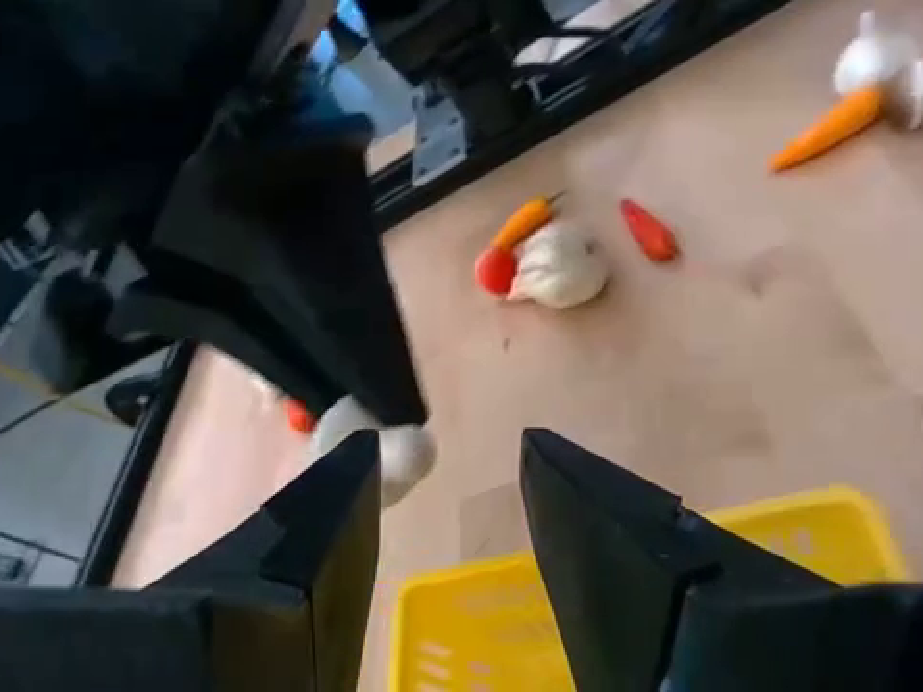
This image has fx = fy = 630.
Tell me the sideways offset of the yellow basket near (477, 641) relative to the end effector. 1.8 cm right
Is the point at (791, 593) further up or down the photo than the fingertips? down
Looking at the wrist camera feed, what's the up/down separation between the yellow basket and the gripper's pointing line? 12.9 cm down
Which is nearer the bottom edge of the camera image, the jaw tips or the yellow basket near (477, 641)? the yellow basket near (477, 641)
